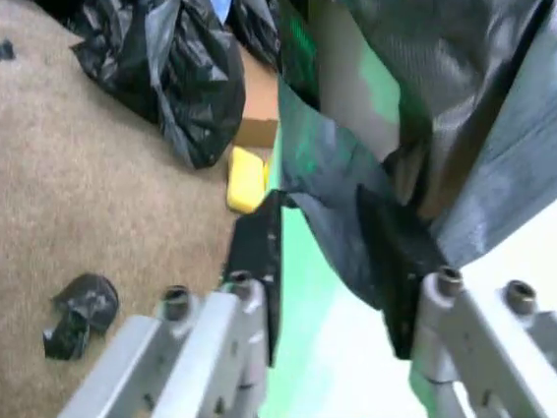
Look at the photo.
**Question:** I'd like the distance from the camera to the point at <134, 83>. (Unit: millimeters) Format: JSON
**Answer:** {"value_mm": 551}

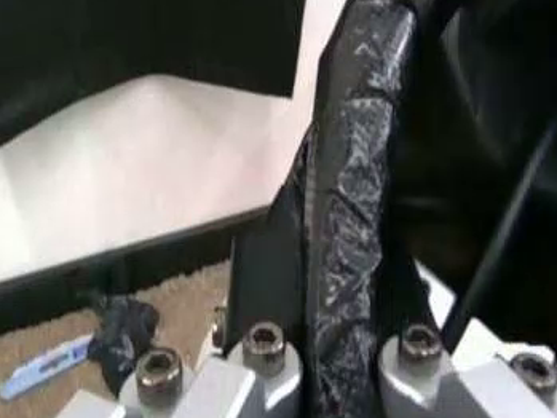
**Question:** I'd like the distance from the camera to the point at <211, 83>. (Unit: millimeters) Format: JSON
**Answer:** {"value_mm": 465}

